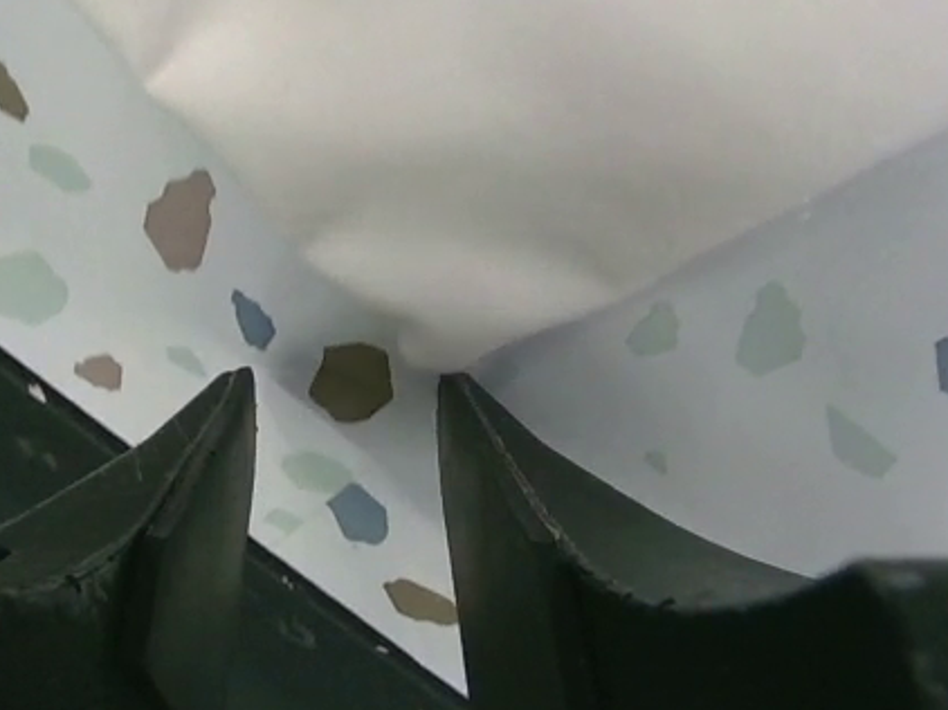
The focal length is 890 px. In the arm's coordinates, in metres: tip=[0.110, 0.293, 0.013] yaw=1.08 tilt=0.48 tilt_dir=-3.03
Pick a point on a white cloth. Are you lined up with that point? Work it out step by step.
White cloth: pixel (531, 14)
Going straight down, the gripper lands at: (355, 373)
Offset right in the image ≈ 0.026 m
Offset up in the image ≈ 0.065 m
Image right, in the arm's axes = (cos(yaw), sin(yaw)) = (cos(1.08), sin(1.08)) = (0.471, 0.882)
Image up, in the arm's axes = (-sin(yaw), cos(yaw)) = (-0.882, 0.471)
Move = offset right · image right + offset up · image up = 0.026 · (0.471, 0.882) + 0.065 · (-0.882, 0.471) = (-0.045, 0.054) m
Goal = tip + move = (0.110, 0.293) + (-0.045, 0.054) = (0.065, 0.347) m
Distance to move = √((-0.045)² + 0.054²) = 0.070 m
Lined up (within 0.02 m)? 0.070 ≥ 0.02, so no
